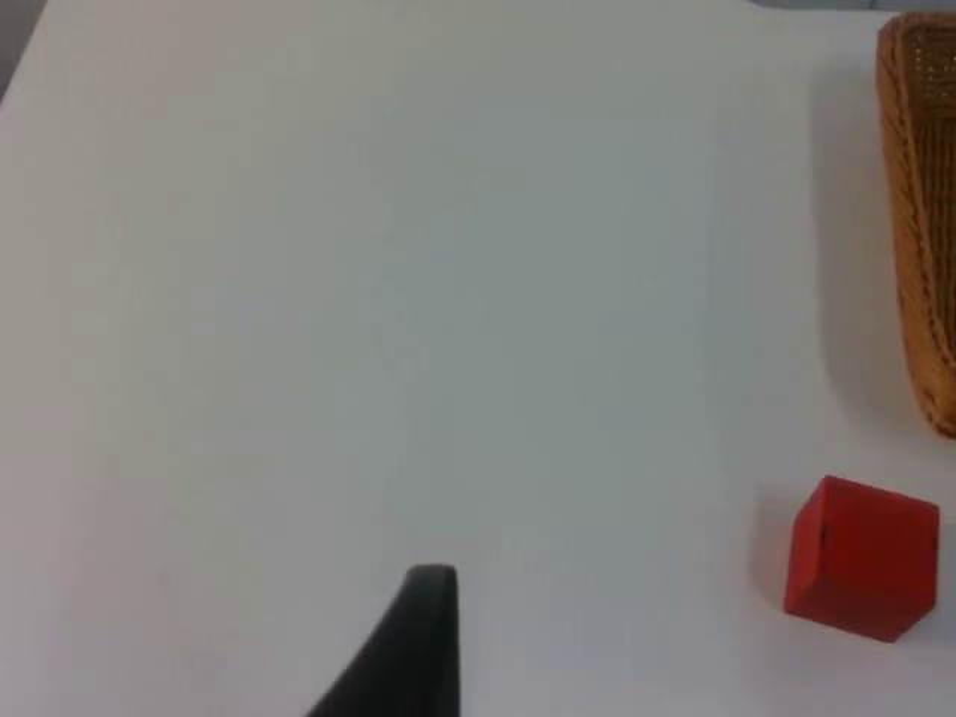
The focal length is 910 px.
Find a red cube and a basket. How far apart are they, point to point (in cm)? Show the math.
Red cube: at (864, 548), depth: about 38.4 cm
Basket: at (917, 41), depth: about 56.0 cm
Difference across the image: about 29.4 cm
Depth difference = 56.0 - 38.4 = 17.6 cm
Straight-line distance = sqrt(difference across the image^2 + depth difference^2) = sqrt(29.4^2 + 17.6^2) = 34.3 cm
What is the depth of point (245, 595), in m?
0.416
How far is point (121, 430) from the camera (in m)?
0.461
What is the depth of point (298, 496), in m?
0.444
